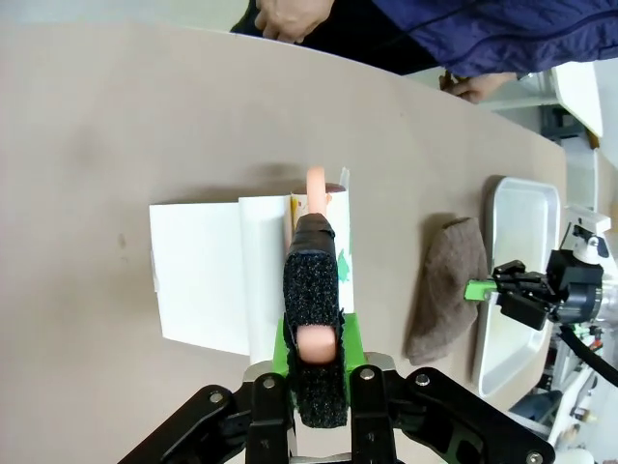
which farther the surface at 44,192 or the surface at 153,342: The surface at 153,342
the surface at 540,21 depth (from camera): 0.254 m
the surface at 85,160 range from camera: 0.204 m
the surface at 278,25 depth (from camera): 0.324 m
estimated depth of the surface at 511,142: 0.508 m
